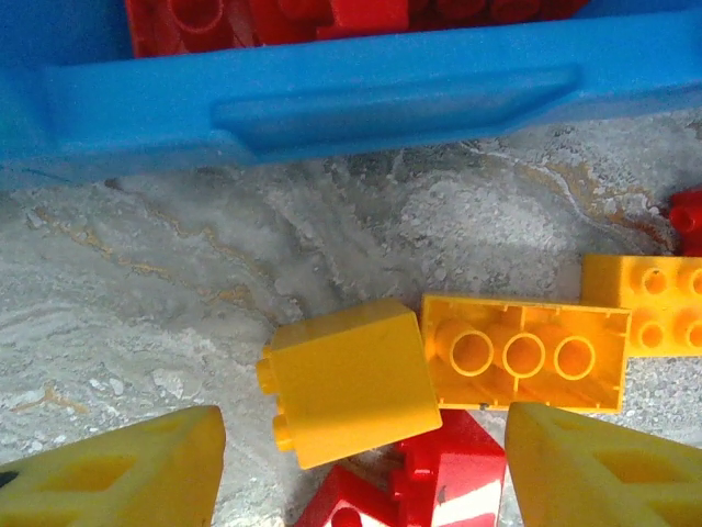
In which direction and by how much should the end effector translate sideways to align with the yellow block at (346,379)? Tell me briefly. It comes to 0.004 meters to the left.
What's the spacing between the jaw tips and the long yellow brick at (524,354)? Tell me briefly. About 0.060 meters from the long yellow brick at (524,354).
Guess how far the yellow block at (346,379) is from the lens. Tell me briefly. 0.108 meters, roughly.
